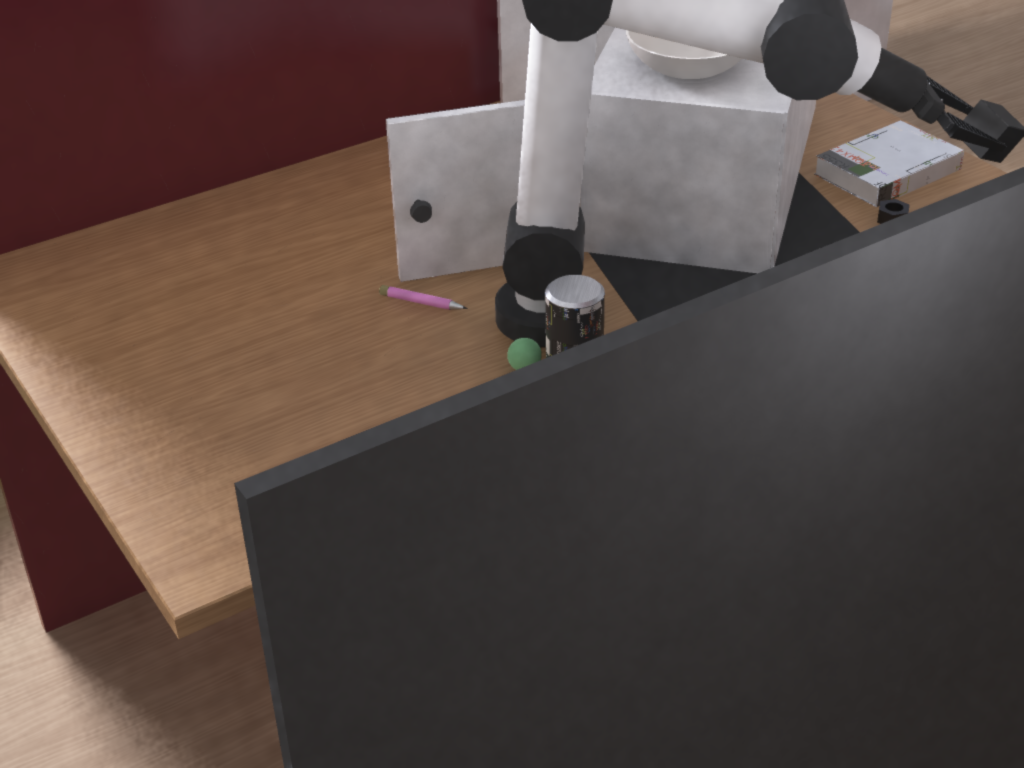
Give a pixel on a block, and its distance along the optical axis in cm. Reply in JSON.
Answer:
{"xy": [995, 128], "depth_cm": 162.4}

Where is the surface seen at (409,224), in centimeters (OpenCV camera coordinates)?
(-12.7, -19.8, 186.3)

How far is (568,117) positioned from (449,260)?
1.097 ft

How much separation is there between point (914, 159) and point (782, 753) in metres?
0.888

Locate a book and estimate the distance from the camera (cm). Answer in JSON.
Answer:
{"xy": [889, 163], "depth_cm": 207.2}

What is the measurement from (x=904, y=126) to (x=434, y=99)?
689mm

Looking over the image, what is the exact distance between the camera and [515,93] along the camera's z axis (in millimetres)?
2270

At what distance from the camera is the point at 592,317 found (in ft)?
5.440

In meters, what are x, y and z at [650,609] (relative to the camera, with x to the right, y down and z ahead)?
(0.124, 0.201, 1.341)

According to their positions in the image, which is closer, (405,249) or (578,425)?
(578,425)

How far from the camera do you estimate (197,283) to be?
1.923 meters

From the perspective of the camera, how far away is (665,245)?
1.922 meters

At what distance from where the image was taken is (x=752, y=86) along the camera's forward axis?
6.013ft

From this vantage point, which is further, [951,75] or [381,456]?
[951,75]

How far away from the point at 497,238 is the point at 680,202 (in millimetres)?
235

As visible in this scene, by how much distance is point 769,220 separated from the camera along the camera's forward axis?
186.0 cm

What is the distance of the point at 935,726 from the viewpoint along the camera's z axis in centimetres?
179.5

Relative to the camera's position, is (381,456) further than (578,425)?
No

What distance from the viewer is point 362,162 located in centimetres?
217.4
